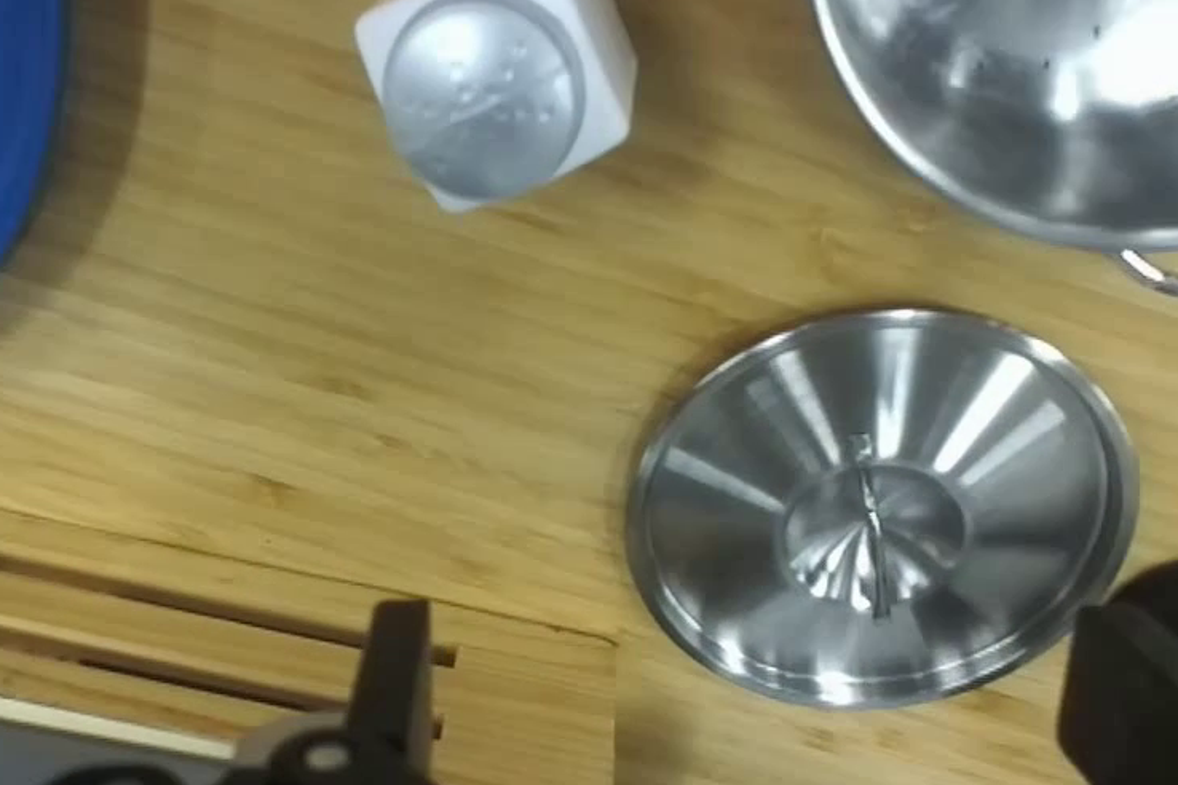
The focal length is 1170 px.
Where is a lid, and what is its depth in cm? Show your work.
Position in the image: (883, 514)
Edges: (629, 508), (1135, 508)
Size in pixels = 1135 - 629 = 506 px
Actual size ~ 12.1 cm
Distance = focal length * actual size / size in pixels = 1170 * 12.1 / 506 = 28.0 cm
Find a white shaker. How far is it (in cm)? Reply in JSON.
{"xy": [494, 43], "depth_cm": 17.5}
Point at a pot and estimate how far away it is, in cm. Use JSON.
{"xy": [1153, 83], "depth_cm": 21.7}
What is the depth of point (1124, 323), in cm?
26.0
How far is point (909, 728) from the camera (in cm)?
34.0
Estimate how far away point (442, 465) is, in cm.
30.3
